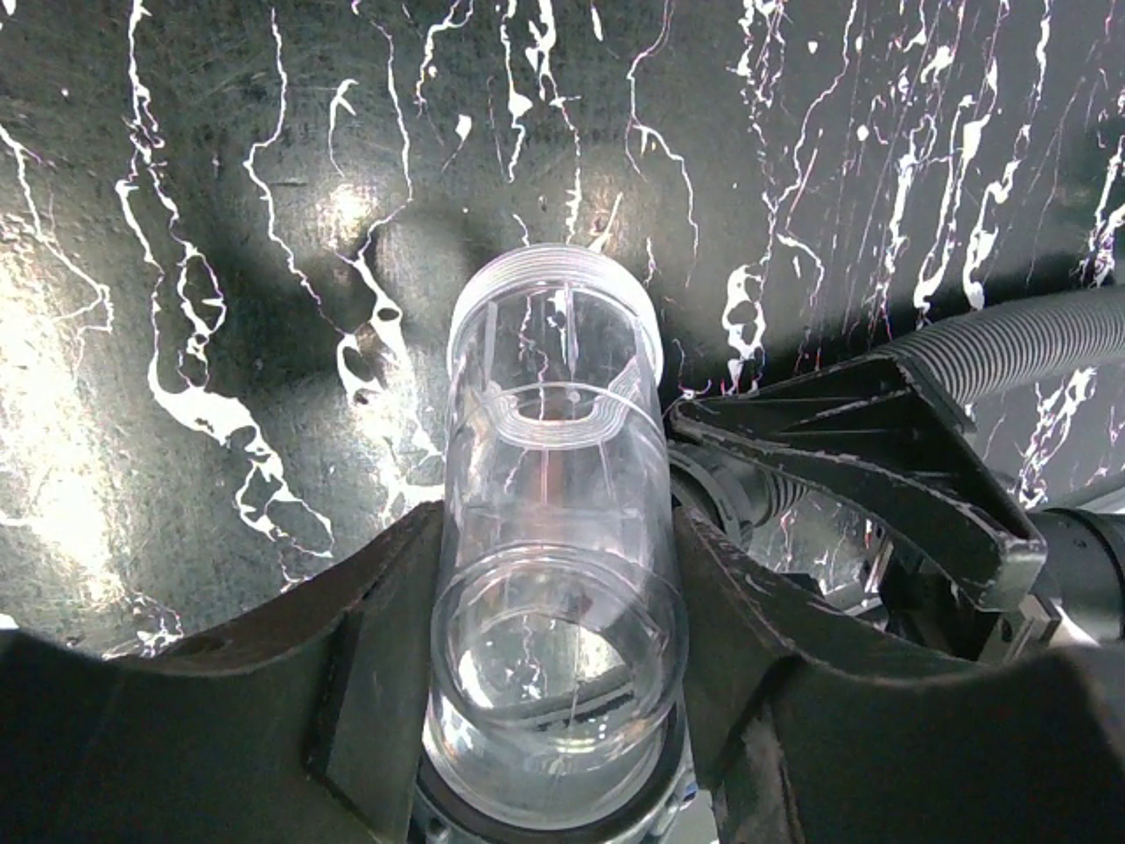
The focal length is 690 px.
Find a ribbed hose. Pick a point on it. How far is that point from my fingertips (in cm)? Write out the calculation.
Where the fingertips would meet: at (556, 517), depth ≈ 14.9 cm
Ribbed hose: at (1002, 347), depth ≈ 34.2 cm
Ahead = object depth − fingertip depth = 34.2 − 14.9 = 19.3 cm
Right of the fingertips ≈ 22.2 cm
Down from the fingertips ≈ -6.0 cm
Total distance = √(ahead² + right² + down²) = √(19.3² + 22.2² + (-6.0)²) = 30.0 cm
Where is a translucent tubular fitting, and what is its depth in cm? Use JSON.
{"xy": [559, 628], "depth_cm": 11.0}
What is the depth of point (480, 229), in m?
0.236
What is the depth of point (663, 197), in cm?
26.6
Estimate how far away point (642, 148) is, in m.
0.255
